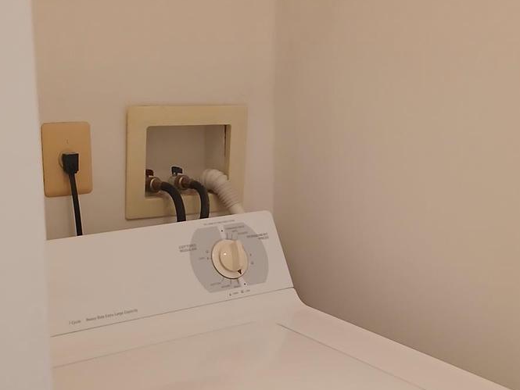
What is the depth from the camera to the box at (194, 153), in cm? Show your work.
Opposite edges: (125, 161), (245, 161)
Physical size across the view ~ 23.2 cm
Size in the image = 245 - 125 = 120 px
Focal length ~ 900 px
Distance = focal length * physical size / size in the image = 900 * 23.2 / 120 = 174.0 cm
